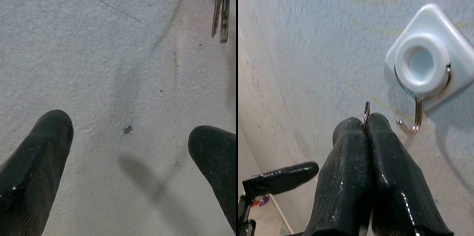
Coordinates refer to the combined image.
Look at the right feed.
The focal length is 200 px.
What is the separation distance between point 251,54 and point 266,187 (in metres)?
0.351

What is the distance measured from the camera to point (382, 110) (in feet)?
0.567

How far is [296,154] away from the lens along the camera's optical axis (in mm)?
442

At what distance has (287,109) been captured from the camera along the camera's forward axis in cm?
38.7

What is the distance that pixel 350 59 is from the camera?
0.600ft

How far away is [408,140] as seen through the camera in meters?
0.160

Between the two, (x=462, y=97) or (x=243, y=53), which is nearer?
(x=462, y=97)

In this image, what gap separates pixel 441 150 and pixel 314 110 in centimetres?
19.1

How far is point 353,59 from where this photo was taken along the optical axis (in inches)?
7.09

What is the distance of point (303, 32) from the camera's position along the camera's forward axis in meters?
0.232

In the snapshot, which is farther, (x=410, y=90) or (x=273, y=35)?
(x=273, y=35)

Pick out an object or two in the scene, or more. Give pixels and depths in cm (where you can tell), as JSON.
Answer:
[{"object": "metal hook", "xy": [417, 118], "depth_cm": 14.5}, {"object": "key ring", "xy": [366, 112]}]

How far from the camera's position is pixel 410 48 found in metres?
0.118

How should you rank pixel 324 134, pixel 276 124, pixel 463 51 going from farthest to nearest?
pixel 276 124
pixel 324 134
pixel 463 51

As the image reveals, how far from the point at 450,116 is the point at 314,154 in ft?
0.886

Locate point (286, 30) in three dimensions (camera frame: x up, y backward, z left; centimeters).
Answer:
(11.9, -26.5, 9.5)

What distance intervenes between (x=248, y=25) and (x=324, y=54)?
0.283 metres

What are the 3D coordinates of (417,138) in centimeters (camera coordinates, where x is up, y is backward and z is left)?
(-1.6, -15.4, -4.7)
